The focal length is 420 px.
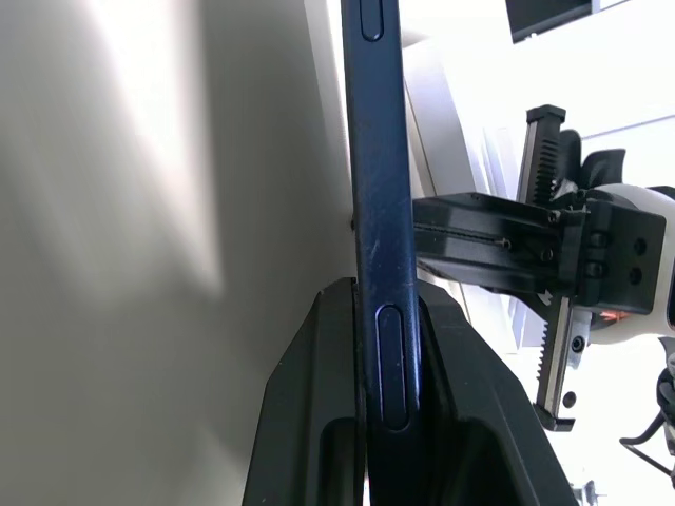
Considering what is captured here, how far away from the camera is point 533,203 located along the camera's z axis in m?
0.167

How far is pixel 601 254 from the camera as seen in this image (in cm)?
13.7

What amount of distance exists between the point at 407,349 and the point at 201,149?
0.063m

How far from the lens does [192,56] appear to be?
0.311ft

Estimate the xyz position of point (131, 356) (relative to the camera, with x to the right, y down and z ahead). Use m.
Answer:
(-0.037, 0.018, 0.073)

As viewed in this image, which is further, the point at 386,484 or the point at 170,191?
the point at 170,191

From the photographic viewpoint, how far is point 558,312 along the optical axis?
14.3 cm

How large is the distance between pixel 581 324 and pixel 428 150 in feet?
0.374

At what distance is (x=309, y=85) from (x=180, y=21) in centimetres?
4.7

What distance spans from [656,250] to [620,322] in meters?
0.027

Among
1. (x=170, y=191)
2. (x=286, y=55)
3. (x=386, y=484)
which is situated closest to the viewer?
(x=386, y=484)

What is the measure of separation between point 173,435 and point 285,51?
0.354 feet

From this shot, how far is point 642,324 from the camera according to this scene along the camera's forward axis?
0.455 feet

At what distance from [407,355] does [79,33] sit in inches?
3.17

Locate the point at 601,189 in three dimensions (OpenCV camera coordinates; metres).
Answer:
(0.100, -0.025, 0.155)

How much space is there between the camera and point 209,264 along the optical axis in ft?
0.292

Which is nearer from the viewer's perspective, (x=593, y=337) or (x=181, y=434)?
(x=181, y=434)

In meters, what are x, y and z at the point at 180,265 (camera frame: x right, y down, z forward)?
(-0.032, 0.002, 0.083)

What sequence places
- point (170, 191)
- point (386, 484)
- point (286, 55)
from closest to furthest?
point (386, 484) < point (170, 191) < point (286, 55)

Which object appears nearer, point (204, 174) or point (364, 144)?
point (364, 144)

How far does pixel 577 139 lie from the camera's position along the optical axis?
0.556 feet

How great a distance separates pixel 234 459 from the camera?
0.086m

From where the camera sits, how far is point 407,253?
0.220ft
